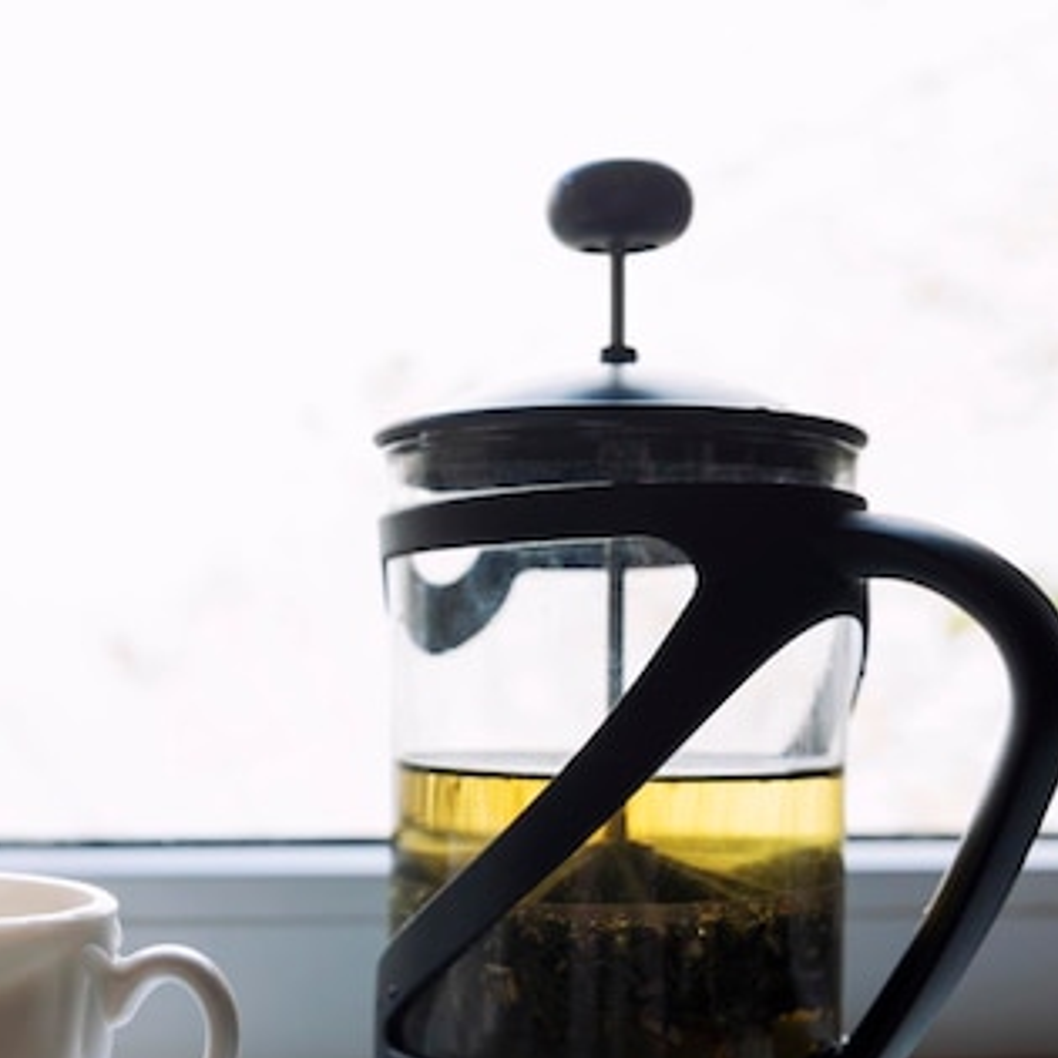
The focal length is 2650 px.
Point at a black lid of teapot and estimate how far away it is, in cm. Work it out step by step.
Position in the image: (619, 391)
Edges: (377, 434), (861, 431)
Span in pixels = √((861 - 377)² + (434 - 431)²) = 484 px
True span ≈ 9.7 cm
Distance = focal length × true span / span in pixels = 2650 × 9.7 / 484 = 53.1 cm
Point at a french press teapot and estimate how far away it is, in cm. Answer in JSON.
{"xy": [659, 797], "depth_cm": 53.7}
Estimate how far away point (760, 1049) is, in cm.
53.7
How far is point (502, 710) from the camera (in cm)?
57.7
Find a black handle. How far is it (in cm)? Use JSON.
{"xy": [992, 817], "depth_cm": 50.4}
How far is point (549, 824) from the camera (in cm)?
51.0
